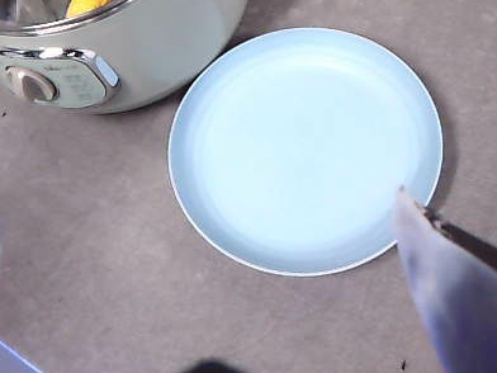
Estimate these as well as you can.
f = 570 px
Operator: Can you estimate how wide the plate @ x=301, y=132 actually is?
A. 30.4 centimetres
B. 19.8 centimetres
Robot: B
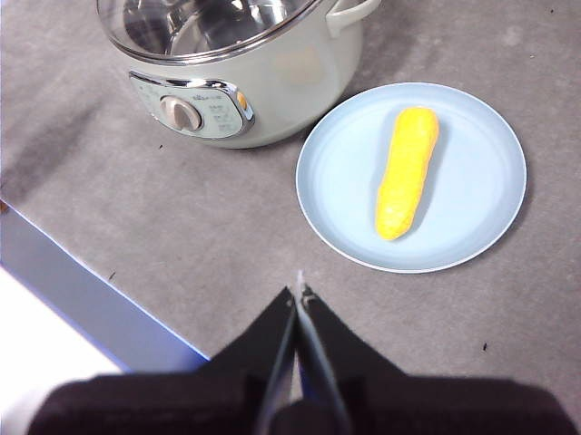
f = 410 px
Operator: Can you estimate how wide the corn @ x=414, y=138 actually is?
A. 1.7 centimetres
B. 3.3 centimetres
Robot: B
